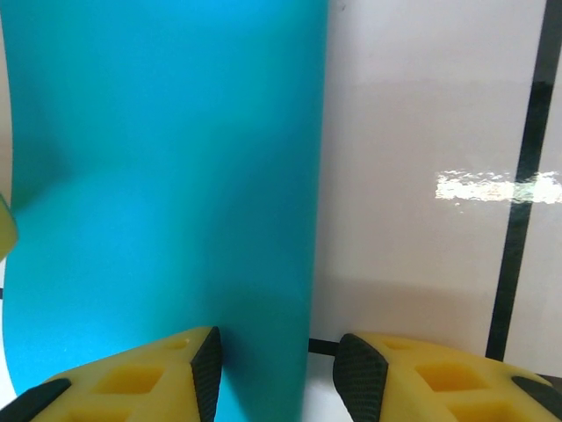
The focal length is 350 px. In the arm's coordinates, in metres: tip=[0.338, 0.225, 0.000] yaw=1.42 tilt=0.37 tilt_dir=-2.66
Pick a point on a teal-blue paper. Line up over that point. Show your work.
Teal-blue paper: pixel (167, 118)
Going straight down, the gripper lands at: (288, 342)
Offset right in the picture ≈ -0.026 m
Offset up in the picture ≈ 0.059 m
Picture right, in the arm's axes = (cos(yaw), sin(yaw)) = (cos(1.42), sin(1.42)) = (0.150, 0.989)
Picture up, in the arm's axes = (-sin(yaw), cos(yaw)) = (-0.989, 0.150)
Move = offset right × picture right + offset up × picture up = -0.026 × (0.150, 0.989) + 0.059 × (-0.989, 0.150) = (-0.062, -0.017) m
Goal = tip + move = (0.338, 0.225) + (-0.062, -0.017) = (0.276, 0.208) m
Length of the move = √((-0.062)² + (-0.017)²) = 0.064 m
Lined up before the move (within 0.02 m)? 0.064 ≥ 0.02, so no
